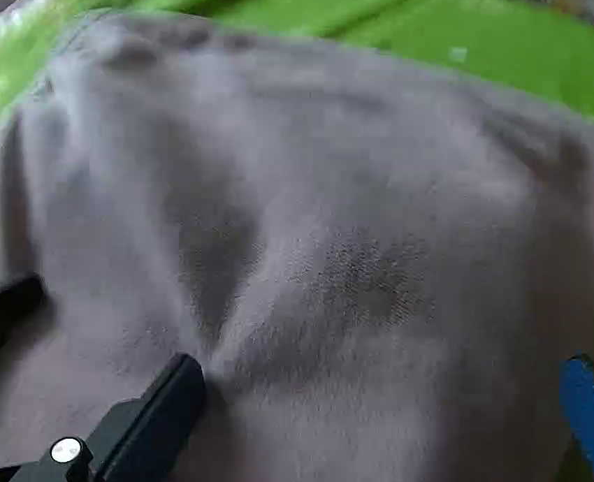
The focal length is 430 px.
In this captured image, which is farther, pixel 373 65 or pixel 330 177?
pixel 373 65

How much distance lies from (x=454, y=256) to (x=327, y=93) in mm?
97

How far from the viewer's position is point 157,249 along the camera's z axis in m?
0.136

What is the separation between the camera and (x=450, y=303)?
0.113 metres

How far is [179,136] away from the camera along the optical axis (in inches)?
6.06

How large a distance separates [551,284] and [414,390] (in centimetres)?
6.2

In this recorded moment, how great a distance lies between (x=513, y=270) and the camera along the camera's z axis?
0.396 ft

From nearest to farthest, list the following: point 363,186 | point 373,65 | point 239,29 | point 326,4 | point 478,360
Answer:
point 478,360 → point 363,186 → point 373,65 → point 239,29 → point 326,4

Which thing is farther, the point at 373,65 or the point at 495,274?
the point at 373,65

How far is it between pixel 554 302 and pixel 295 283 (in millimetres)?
81

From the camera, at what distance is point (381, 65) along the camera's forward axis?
0.642 feet

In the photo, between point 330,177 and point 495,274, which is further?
point 330,177

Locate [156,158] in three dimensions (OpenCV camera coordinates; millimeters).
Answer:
(-51, -29, 150)

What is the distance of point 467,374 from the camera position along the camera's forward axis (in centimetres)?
10.3

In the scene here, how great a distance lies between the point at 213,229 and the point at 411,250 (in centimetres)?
6.0

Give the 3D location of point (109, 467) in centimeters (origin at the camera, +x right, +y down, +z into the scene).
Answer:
(-3.9, 4.3, 7.1)

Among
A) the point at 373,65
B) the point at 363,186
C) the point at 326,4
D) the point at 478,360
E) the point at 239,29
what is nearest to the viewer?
the point at 478,360

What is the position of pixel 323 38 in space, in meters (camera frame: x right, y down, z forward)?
(0.015, -0.154, 0.308)

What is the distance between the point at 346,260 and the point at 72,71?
184mm

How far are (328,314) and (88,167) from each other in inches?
4.60

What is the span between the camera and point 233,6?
37.7 centimetres

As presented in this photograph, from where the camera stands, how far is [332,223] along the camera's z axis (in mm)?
129

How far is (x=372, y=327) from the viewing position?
111mm
